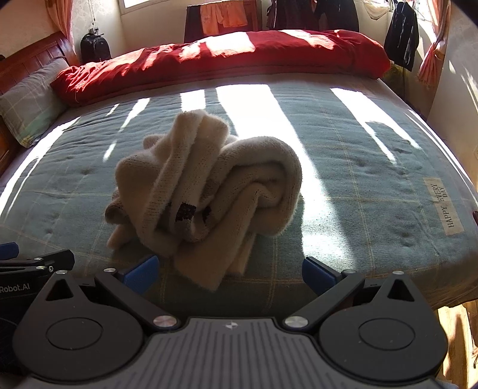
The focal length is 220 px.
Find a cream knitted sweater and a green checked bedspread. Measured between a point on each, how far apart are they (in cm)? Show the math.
Cream knitted sweater: pixel (196, 196), depth ≈ 25.5 cm
Green checked bedspread: pixel (387, 200), depth ≈ 35.3 cm
Gap in the image plane ≈ 34.1 cm
Depth gap = 35.3 - 25.5 = 9.8 cm
Straight-line distance = √(gap in the image plane² + depth gap²) = √(34.1² + 9.8²) = 35.5 cm
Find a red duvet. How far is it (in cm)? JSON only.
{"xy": [233, 54], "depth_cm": 76.1}
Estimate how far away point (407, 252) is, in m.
0.286
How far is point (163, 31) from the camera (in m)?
1.828
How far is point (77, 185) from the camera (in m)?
0.470
